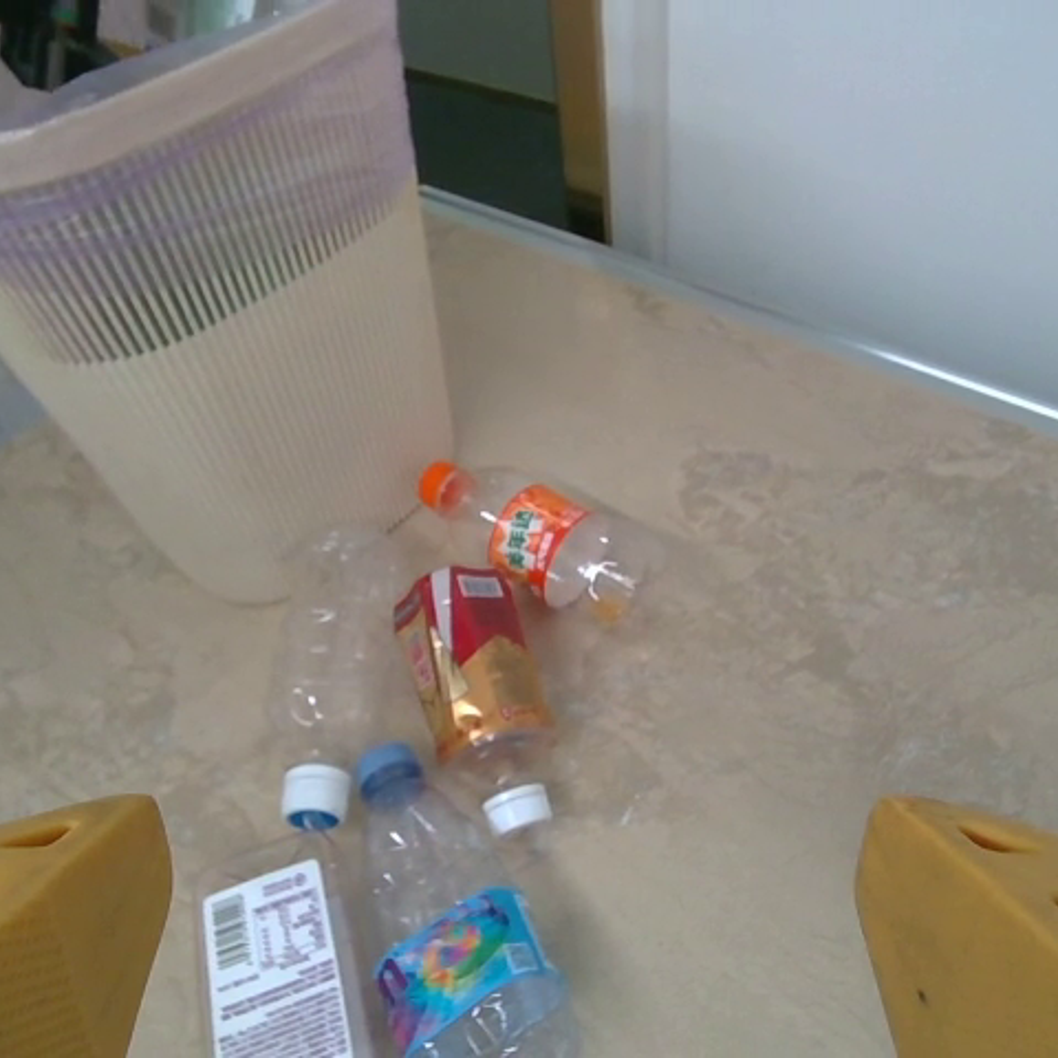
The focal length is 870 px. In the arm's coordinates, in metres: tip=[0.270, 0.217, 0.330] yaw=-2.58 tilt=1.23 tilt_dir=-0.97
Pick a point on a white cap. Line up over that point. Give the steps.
White cap: at (523, 805)
Going straight down, the gripper lands: below the image
Gap right in the image ≈ -0.029 m
Gap up in the image ≈ 0.142 m
Image right, in the arm's axes = (cos(yaw), sin(yaw)) = (cos(-2.58), sin(-2.58)) = (-0.846, -0.533)
Image up, in the arm's axes = (-sin(yaw), cos(yaw)) = (0.533, -0.846)
Move = gap right · image right + gap up · image up = -0.029 · (-0.846, -0.533) + 0.142 · (0.533, -0.846) = (0.100, -0.105) m
New position = tip + move = (0.270, 0.217) + (0.100, -0.105) = (0.370, 0.112) m
Distance to move = √(0.100² + (-0.105)²) = 0.145 m
Lined up already (within 0.02 m)? 0.145 ≥ 0.02, so no
